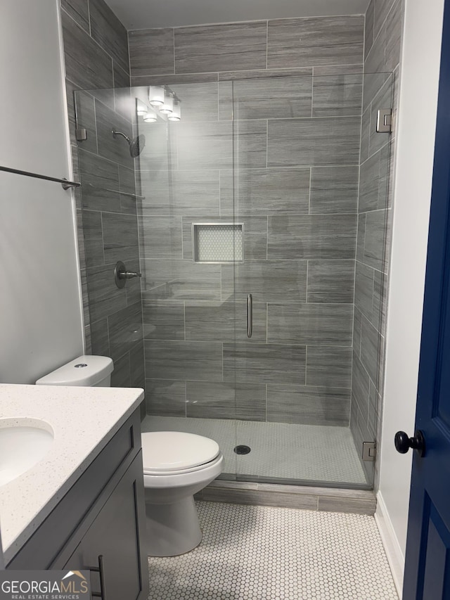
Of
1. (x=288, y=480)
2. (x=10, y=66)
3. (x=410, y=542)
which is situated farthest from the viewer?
(x=288, y=480)

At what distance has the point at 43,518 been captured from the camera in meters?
0.81

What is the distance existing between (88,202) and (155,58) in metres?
1.24

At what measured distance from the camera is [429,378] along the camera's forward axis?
3.15 feet

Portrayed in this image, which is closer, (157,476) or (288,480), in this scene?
(157,476)

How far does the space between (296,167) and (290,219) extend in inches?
11.2

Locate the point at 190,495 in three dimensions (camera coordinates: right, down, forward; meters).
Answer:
(-0.15, 0.89, 1.84)

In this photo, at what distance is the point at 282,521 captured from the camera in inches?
80.4

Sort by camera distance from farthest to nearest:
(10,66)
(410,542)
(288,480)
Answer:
(288,480), (10,66), (410,542)

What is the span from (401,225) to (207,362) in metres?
1.33

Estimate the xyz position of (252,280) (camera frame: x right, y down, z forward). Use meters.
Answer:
(0.16, -0.12, 2.39)

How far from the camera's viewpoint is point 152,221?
92.8 inches

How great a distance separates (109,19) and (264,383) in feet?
7.72

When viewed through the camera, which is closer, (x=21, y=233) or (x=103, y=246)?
(x=21, y=233)

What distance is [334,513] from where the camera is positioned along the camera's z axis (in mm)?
2111

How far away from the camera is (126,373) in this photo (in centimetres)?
244

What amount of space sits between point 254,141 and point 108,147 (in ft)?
2.64

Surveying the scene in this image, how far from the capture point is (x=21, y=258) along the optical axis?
65.0 inches

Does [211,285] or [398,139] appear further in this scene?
[211,285]

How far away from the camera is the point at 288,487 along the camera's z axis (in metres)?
2.18

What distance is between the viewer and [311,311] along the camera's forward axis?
244 centimetres

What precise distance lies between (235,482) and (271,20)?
2770 mm

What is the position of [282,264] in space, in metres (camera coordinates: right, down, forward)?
(0.34, -0.21, 2.39)
